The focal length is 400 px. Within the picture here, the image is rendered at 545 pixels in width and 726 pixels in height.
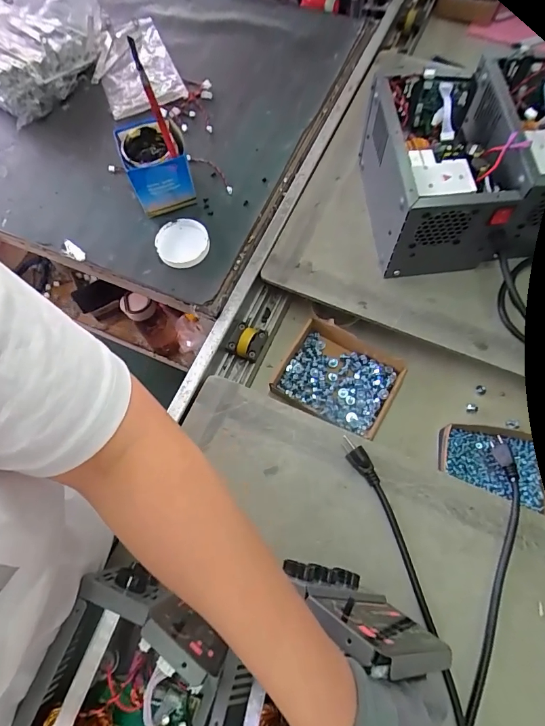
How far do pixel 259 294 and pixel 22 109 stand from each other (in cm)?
56.8

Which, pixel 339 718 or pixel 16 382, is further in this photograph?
pixel 339 718

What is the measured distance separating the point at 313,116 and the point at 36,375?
793 millimetres

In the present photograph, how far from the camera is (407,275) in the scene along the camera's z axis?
25.00 inches

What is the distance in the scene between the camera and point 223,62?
0.885m

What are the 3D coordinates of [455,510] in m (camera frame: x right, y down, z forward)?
(0.231, 0.186, 0.508)

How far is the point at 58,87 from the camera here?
76.8 cm

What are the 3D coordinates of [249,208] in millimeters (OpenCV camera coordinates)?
(-39, -267, 693)

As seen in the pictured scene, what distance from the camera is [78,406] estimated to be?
0.216m

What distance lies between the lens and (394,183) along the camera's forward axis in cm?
62.4

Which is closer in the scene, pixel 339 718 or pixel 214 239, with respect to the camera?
pixel 339 718

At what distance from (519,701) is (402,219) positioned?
566mm

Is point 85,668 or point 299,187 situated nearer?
point 85,668

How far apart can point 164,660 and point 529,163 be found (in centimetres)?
68.0

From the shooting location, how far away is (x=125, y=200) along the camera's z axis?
72.7 centimetres

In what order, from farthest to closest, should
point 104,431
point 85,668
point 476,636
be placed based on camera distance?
point 476,636, point 85,668, point 104,431

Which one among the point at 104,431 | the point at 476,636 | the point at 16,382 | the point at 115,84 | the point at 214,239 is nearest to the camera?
the point at 16,382

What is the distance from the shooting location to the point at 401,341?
67.5 centimetres

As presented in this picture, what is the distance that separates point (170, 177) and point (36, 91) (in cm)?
35.0

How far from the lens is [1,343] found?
0.184m

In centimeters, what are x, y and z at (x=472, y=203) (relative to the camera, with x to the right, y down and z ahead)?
(24.9, -19.9, 50.1)

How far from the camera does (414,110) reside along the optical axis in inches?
24.72

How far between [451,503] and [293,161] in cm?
61.9
